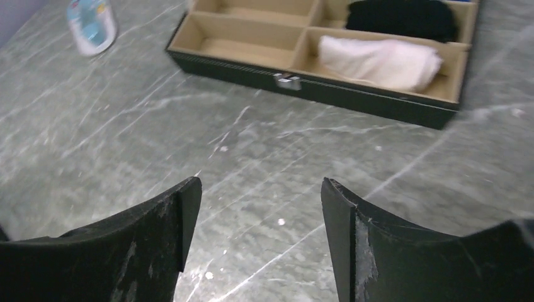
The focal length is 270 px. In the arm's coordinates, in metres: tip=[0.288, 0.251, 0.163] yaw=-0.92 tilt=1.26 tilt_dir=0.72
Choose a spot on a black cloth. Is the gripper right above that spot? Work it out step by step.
Black cloth: pixel (412, 18)
Where the gripper would land: (300, 220)
Error right in the picture ≈ 0.132 m
Error up in the picture ≈ 0.191 m
Picture right, in the arm's axes = (cos(yaw), sin(yaw)) = (cos(-0.92), sin(-0.92)) = (0.606, -0.796)
Picture up, in the arm's axes = (-sin(yaw), cos(yaw)) = (0.796, 0.606)
Move = error right * picture right + error up * picture up = 0.132 * (0.606, -0.796) + 0.191 * (0.796, 0.606) = (0.232, 0.011) m
New position = tip + move = (0.288, 0.251) + (0.232, 0.011) = (0.520, 0.262) m
Length of the move = sqrt(0.232^2 + 0.011^2) = 0.232 m
Lined up (within 0.02 m)? 0.232 >= 0.02, so no
